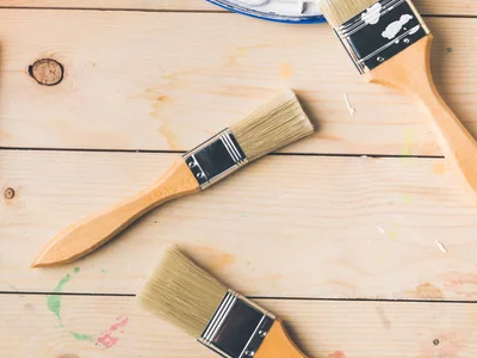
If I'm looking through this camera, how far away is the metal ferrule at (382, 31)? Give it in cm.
67.9
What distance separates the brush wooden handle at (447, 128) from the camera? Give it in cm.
68.4
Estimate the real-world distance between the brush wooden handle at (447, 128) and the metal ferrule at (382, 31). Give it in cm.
7.8
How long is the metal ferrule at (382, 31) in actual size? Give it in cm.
5.3
